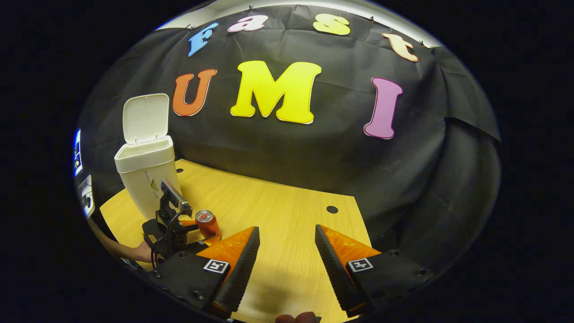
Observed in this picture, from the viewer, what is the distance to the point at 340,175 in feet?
2.04

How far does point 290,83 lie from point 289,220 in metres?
0.59

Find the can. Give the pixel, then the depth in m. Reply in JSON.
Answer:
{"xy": [207, 223], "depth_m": 0.290}

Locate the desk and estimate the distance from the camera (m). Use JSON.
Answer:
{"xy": [278, 211], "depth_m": 0.531}

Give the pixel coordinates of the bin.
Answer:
(145, 175)

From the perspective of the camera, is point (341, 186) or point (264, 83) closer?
point (264, 83)

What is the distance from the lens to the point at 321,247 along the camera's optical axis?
11.4cm

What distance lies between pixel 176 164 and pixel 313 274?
97.5 cm

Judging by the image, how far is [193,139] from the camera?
2.106 ft

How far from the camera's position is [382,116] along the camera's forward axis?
0.46 meters

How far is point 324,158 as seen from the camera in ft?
1.95

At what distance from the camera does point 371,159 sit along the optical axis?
55.8 cm

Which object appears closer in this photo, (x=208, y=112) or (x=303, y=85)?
(x=303, y=85)

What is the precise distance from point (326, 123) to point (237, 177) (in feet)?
1.71

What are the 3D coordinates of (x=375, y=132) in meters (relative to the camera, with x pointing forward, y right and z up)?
(0.499, 0.357, 0.158)

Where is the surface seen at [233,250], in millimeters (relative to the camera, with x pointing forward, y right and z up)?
(92, -44, -78)

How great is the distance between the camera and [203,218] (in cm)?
29.5

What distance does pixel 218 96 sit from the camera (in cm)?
53.1

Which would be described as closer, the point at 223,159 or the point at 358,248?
the point at 358,248

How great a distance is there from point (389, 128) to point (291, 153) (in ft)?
1.47
